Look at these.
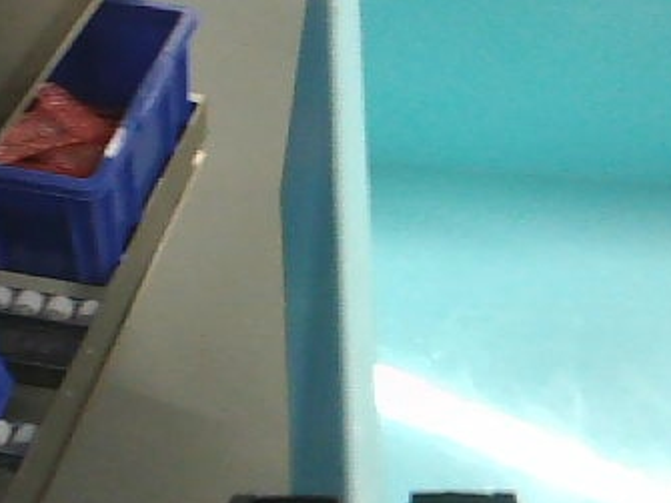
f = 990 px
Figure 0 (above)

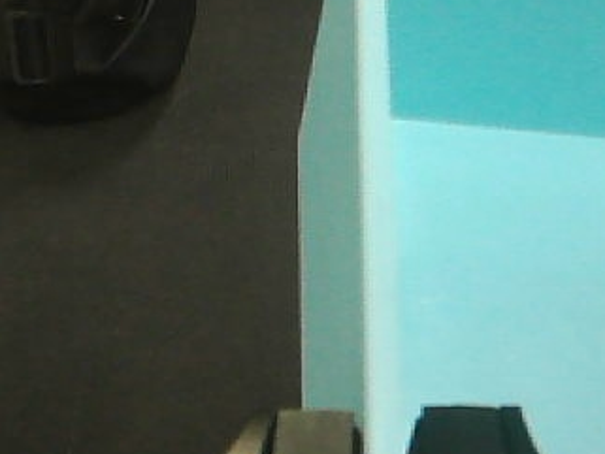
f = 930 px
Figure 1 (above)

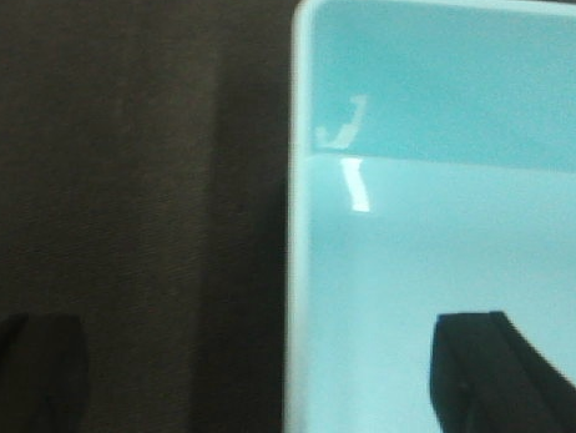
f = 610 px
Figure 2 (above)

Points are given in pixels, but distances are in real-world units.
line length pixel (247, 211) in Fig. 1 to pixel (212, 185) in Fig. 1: 4 centimetres
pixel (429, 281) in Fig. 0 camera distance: 25 centimetres
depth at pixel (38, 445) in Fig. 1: 53 centimetres
